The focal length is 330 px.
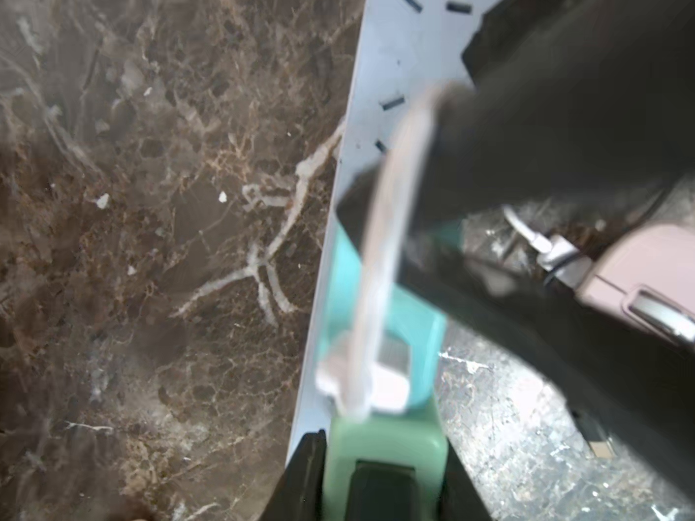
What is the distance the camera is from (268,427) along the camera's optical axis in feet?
0.52

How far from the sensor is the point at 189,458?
0.546ft

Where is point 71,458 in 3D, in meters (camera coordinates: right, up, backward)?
(-0.139, -0.094, -0.178)

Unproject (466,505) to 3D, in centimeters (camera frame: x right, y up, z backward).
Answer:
(2.4, -4.6, -6.4)

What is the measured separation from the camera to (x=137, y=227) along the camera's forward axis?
15.7 centimetres

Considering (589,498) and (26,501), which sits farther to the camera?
(26,501)

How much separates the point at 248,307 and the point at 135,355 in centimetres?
6.2

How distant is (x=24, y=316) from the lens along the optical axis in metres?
0.17

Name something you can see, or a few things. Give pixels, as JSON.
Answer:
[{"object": "power strip", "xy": [396, 70]}, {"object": "green charger", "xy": [422, 335]}]

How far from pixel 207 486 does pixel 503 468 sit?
0.14 meters

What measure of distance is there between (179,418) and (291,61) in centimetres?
16.0

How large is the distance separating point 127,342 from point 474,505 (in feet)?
0.54

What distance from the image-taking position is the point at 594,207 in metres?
0.12

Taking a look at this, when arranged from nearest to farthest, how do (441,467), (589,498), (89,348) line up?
(441,467), (589,498), (89,348)

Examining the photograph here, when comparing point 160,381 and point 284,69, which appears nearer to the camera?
point 284,69

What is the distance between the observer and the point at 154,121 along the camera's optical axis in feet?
0.49

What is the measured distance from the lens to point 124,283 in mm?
162

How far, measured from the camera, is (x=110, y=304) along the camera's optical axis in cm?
16.4
